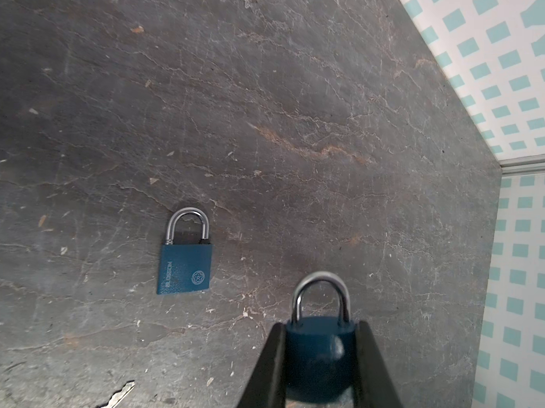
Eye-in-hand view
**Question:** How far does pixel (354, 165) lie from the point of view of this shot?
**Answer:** 327 millimeters

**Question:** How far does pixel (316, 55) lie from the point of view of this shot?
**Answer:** 302 millimeters

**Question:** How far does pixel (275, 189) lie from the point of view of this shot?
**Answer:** 273 millimeters

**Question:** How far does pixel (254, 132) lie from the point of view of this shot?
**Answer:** 264 millimeters

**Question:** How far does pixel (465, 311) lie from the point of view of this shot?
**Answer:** 458 millimeters

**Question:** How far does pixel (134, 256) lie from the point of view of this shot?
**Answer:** 218 millimeters

